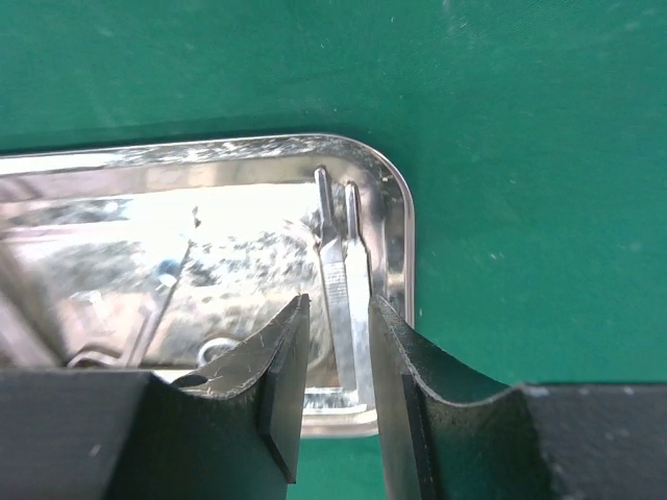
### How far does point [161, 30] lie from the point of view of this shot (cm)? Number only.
13.3

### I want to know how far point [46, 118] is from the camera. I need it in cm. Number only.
14.9

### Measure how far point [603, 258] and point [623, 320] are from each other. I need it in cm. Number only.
3.9

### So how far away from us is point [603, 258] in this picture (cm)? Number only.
17.1

